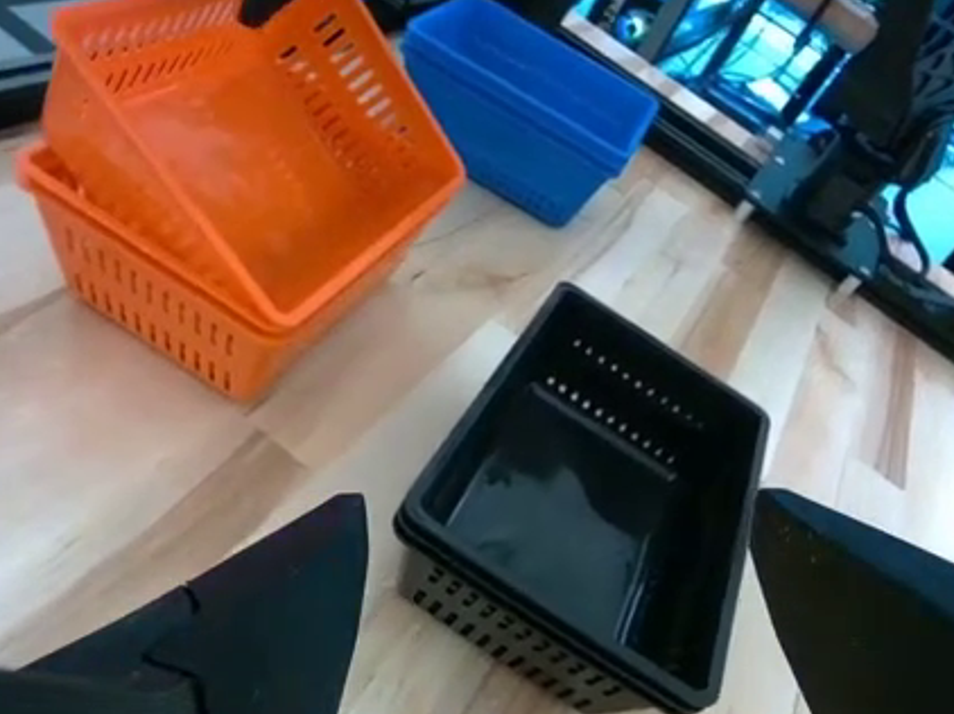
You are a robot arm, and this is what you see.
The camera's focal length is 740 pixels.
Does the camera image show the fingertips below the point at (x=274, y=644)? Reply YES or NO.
NO.
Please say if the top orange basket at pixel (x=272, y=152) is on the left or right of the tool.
I'd say left.
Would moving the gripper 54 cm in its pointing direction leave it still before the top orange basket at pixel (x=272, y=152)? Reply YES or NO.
NO
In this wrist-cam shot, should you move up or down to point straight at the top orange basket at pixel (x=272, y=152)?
Looks like up.
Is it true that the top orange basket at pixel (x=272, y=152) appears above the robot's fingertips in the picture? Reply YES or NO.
YES.
